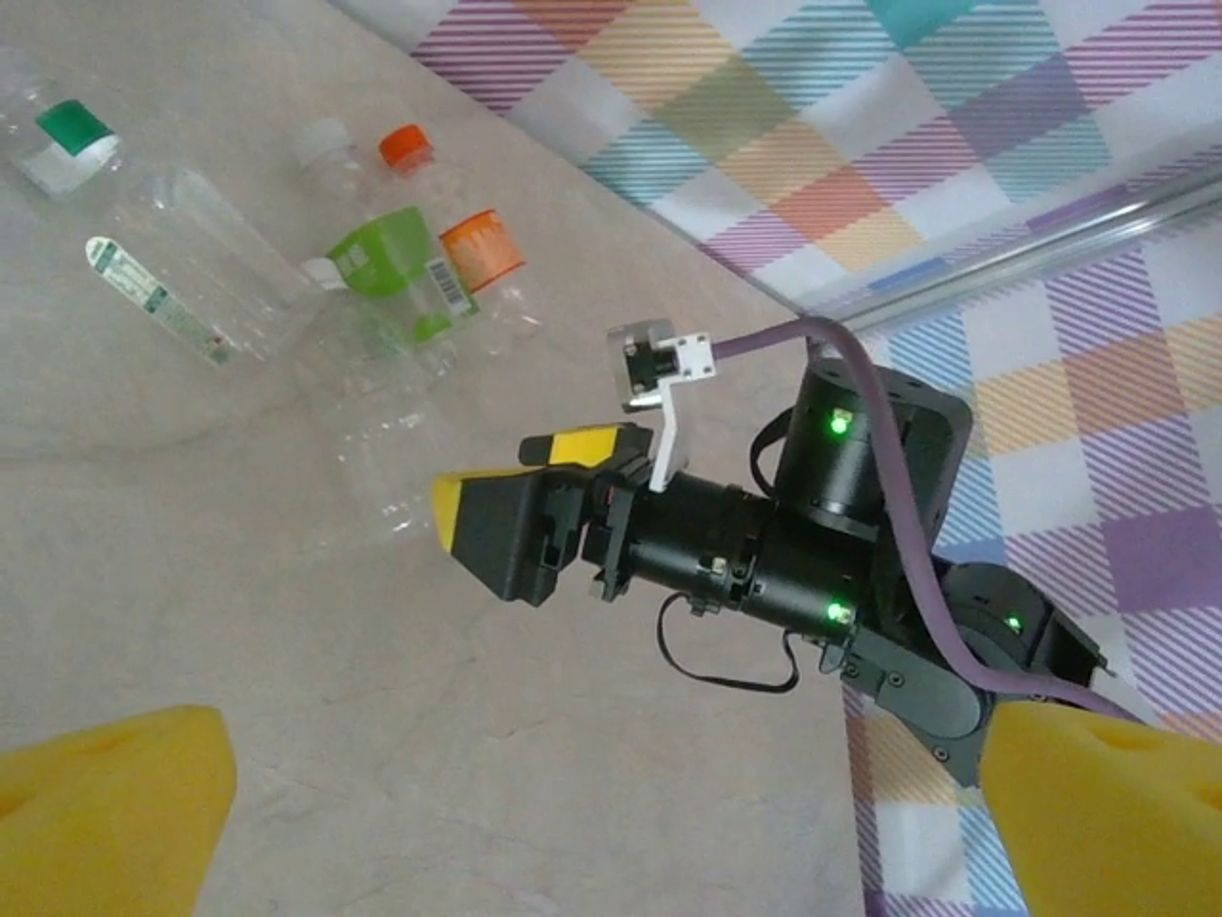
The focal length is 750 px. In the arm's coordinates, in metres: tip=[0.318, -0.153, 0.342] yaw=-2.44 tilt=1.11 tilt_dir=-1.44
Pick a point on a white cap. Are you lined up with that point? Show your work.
White cap: pixel (319, 138)
Going straight down, the gripper lands at: (7, 767)
Gap right in the picture: about 0.054 m
Gap up in the picture: about 0.329 m
Picture right, in the arm's axes = (cos(yaw), sin(yaw)) = (cos(-2.44), sin(-2.44)) = (-0.764, -0.645)
Picture up, in the arm's axes = (-sin(yaw), cos(yaw)) = (0.645, -0.764)
Move = gap right * picture right + gap up * picture up = 0.054 * (-0.764, -0.645) + 0.329 * (0.645, -0.764) = (0.171, -0.286) m
Target = tip + move = (0.318, -0.153) + (0.171, -0.286) = (0.489, -0.439) m
Distance to move = sqrt(0.171^2 + (-0.286)^2) = 0.333 m
Lined up (within 0.02 m)? 0.333 >= 0.02, so no
